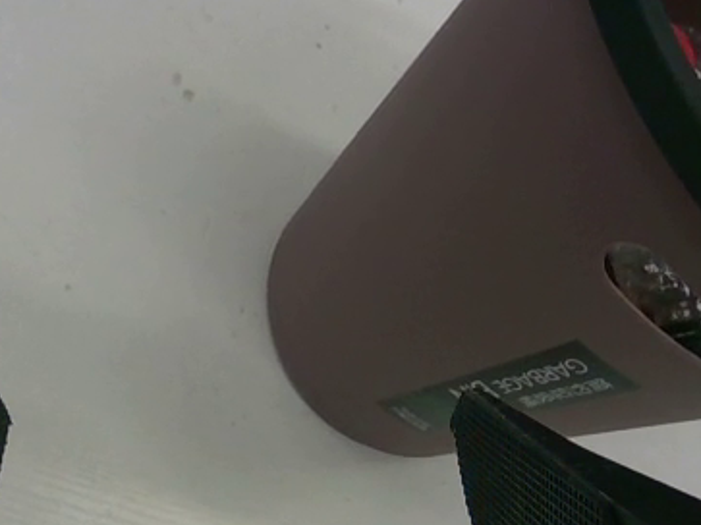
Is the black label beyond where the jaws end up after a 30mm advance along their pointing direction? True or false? True
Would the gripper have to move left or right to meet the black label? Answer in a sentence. Relative to the end effector, the black label falls on the right.
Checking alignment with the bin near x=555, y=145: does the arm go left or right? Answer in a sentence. Compared with the jaws, the bin is off to the right.
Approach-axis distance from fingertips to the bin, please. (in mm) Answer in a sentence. In the gripper's forward direction, the gap from the tips to the bin measures 77mm.
